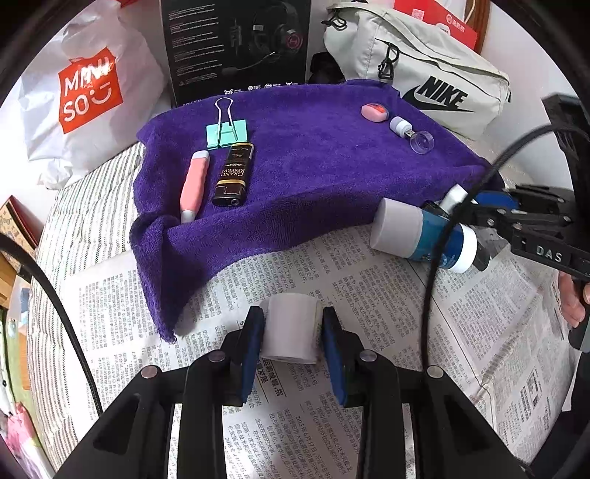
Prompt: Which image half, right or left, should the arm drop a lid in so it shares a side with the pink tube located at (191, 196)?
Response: left

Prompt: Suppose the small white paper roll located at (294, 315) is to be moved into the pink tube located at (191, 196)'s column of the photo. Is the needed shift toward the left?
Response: yes

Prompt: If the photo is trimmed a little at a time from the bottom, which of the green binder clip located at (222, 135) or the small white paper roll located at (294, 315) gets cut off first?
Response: the small white paper roll

